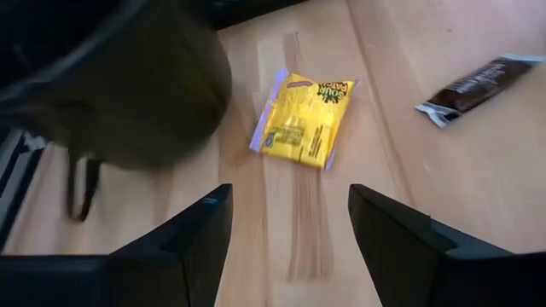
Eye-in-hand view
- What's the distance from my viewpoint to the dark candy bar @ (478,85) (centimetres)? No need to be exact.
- 19 centimetres
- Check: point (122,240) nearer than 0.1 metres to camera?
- No
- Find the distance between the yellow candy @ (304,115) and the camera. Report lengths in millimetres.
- 221 millimetres
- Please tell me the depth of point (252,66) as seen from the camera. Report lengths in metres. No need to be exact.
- 0.29 metres
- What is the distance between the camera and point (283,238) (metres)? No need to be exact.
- 0.20 metres
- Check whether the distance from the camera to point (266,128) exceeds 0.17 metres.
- Yes
